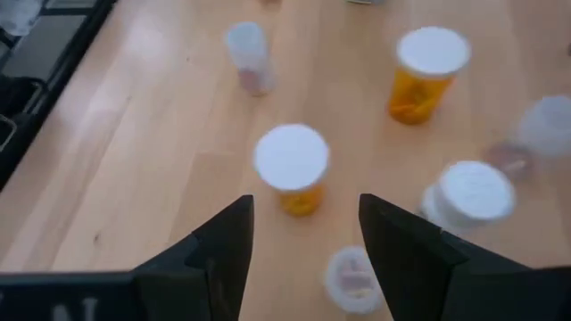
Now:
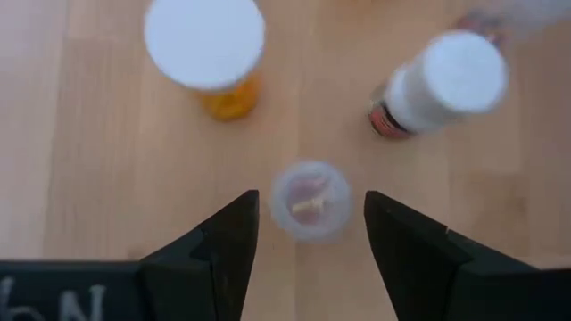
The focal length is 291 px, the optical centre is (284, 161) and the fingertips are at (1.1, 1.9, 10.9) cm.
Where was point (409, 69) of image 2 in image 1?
[434, 187]
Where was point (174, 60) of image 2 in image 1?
[271, 171]
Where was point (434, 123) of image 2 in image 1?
[463, 227]
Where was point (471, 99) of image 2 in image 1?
[484, 211]
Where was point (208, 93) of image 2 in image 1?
[286, 194]
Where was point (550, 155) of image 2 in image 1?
out of view
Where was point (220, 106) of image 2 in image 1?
[294, 205]
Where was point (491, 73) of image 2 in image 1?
[498, 192]
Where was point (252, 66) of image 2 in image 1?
[318, 179]
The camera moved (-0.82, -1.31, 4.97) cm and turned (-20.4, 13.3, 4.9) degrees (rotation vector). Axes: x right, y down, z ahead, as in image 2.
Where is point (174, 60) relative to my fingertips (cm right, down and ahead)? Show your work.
In image 1: (271, 171)
Lens distortion: small
Corrected for the turn = (271, 171) rotated by (20.4, -13.3, -4.9) degrees = (194, 66)
Disparity in x = 194 - 174 = 20 px
Pixels from centre = 194 - 284 = -90 px
Depth = (focal length * move right - pixels from centre * move ahead) / disparity = (291 * (-0.82) - (-90) * 4.97) / 20 = (-238.62 - (-447.3)) / 20 = 208.68 / 20 = 10.4 cm
Right of the camera = (x - centre x) * depth / focal length = (174 - 284) * 10.4 / 291 = -3.9 cm
Down from the camera = (y - centre y) * depth / focal length = (60 - 161) * 10.4 / 291 = -3.6 cm
Offset = (right, down, depth) - fingertips = (-3.9, -3.6, 10.4) - (1.1, 1.9, 10.9) = (-5.0, -5.5, -0.5) cm
Would closing now pinch that exact spot? no
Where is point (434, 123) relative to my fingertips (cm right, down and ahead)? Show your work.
In image 1: (463, 227)
Lens distortion: small
Corrected for the turn = (463, 227) rotated by (20.4, -13.3, -4.9) degrees = (379, 109)
Disparity in x = 379 - 434 = -55 px
Pixels from centre = 379 - 284 = 95 px
Depth = (focal length * move right - pixels from centre * move ahead) / disparity = (291 * (-0.82) - 95 * 4.97) / (-55) = (-238.62 - 472.15) / (-55) = -710.77 / (-55) = 12.9 cm
Right of the camera = (x - centre x) * depth / focal length = (434 - 284) * 12.9 / 291 = 6.6 cm
Down from the camera = (y - centre y) * depth / focal length = (123 - 161) * 12.9 / 291 = -1.7 cm
Offset = (right, down, depth) - fingertips = (6.6, -1.7, 12.9) - (1.1, 1.9, 10.9) = (5.5, -3.6, 2.0) cm
Would closing now pinch that exact spot? no
